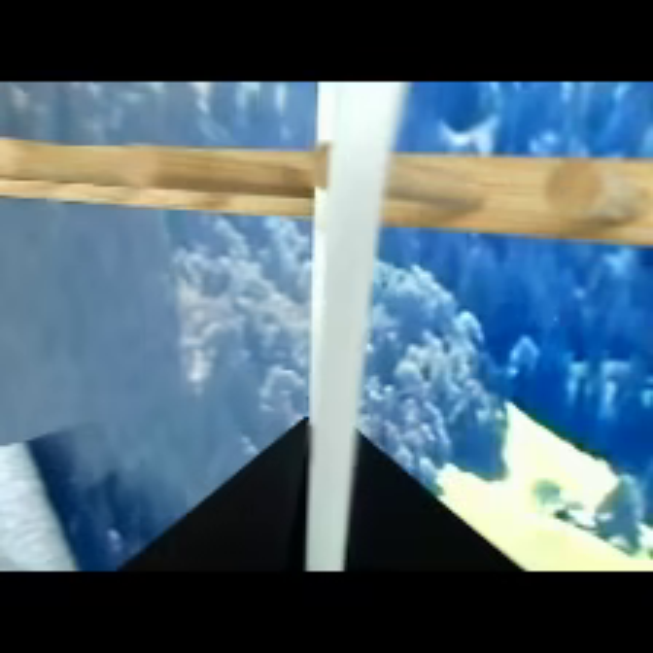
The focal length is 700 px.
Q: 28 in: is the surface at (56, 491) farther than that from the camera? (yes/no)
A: no
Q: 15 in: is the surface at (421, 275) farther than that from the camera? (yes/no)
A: no
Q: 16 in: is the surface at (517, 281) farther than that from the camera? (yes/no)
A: no
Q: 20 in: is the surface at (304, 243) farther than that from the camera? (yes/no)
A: no
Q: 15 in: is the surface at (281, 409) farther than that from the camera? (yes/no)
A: no
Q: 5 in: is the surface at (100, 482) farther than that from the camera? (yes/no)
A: yes
